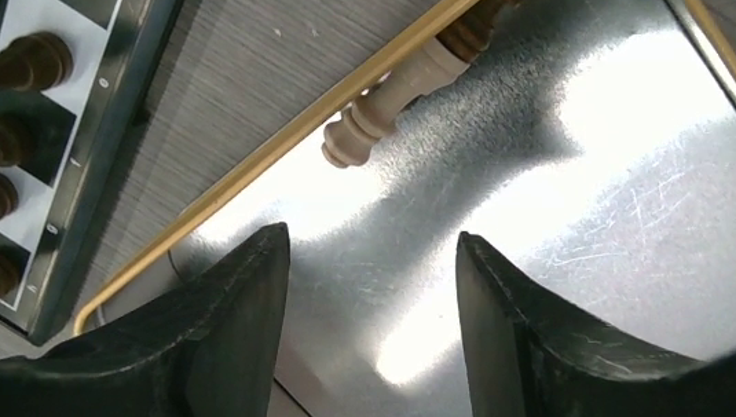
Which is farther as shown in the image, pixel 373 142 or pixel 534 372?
pixel 373 142

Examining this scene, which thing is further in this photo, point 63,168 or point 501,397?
point 63,168

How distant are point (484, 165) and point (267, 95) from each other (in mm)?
72

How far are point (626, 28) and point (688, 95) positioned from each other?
0.083 ft

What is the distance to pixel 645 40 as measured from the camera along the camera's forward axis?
155 mm

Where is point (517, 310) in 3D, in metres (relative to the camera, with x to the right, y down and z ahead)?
(0.023, 0.016, 0.093)

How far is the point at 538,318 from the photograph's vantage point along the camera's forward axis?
0.09 m

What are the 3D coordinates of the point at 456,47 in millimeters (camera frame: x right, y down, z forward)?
(22, -41, 147)

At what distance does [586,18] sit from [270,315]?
112 millimetres

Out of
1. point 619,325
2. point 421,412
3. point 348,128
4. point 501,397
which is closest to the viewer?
point 501,397

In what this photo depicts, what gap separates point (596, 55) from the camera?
159 mm

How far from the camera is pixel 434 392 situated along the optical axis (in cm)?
22.2

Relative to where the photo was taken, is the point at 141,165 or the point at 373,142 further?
the point at 141,165

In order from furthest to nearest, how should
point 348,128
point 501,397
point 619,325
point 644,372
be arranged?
point 619,325 > point 348,128 > point 501,397 > point 644,372

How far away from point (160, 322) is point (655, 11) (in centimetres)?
14.1

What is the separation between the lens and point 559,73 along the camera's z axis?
0.16 metres

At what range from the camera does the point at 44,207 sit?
21.0 centimetres

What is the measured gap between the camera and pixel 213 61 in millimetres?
188

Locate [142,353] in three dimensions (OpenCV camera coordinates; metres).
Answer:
(-0.028, 0.018, 0.076)

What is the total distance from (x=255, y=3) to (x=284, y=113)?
0.04 m

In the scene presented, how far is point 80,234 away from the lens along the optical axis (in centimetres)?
21.4

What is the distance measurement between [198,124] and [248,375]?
0.11 metres

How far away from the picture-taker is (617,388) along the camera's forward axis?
4.9cm
